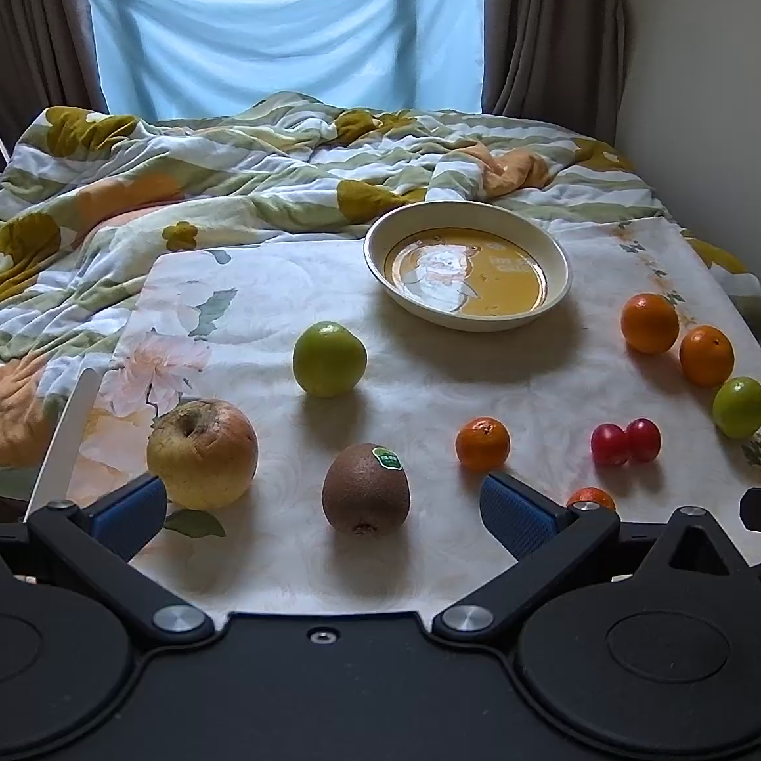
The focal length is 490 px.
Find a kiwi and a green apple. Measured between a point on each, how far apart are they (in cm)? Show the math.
Kiwi: at (364, 486), depth ≈ 27.2 cm
Green apple: at (328, 353), depth ≈ 34.0 cm
Offset in the image plane ≈ 8.0 cm
Depth offset = 34.0 - 27.2 = 6.8 cm
Straight-line distance = sqrt(offset in the image plane^2 + depth offset^2) = sqrt(8.0^2 + 6.8^2) = 10.5 cm
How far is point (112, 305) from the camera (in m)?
0.768
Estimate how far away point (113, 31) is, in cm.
124.0
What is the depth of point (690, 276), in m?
0.437
